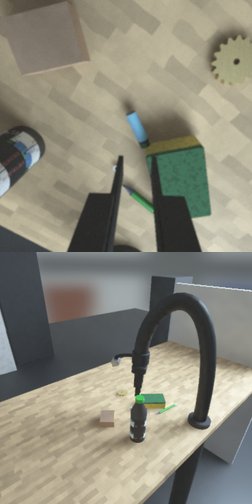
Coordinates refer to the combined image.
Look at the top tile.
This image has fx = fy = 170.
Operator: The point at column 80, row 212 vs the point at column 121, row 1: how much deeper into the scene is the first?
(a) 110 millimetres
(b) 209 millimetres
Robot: (a) 110 millimetres
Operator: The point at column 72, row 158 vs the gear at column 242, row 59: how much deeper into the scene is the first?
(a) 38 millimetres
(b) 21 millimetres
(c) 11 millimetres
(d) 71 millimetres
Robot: (d) 71 millimetres
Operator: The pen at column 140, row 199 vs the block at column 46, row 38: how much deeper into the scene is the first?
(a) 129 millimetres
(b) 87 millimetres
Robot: (b) 87 millimetres
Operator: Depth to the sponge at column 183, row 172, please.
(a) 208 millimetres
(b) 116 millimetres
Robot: (a) 208 millimetres
